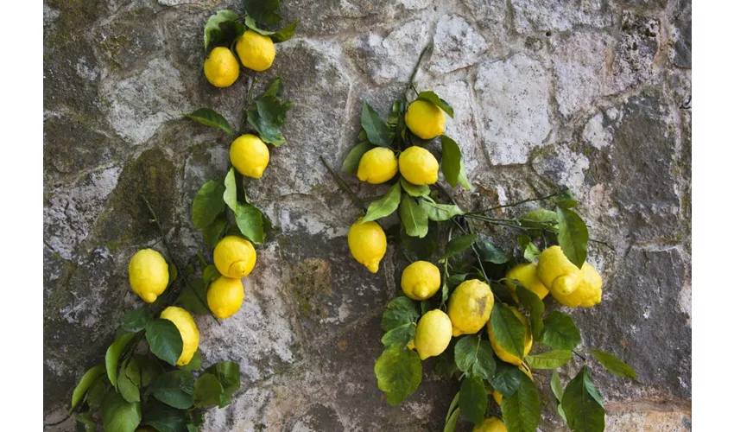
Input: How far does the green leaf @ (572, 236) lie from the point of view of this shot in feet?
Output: Approximately 4.1 feet.
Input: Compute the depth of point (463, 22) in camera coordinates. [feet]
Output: Approximately 4.5 feet.
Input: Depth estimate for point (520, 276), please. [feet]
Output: Approximately 4.3 feet.
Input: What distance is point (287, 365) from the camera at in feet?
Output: Approximately 4.4 feet.
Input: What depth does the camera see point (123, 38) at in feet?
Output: Approximately 4.3 feet.
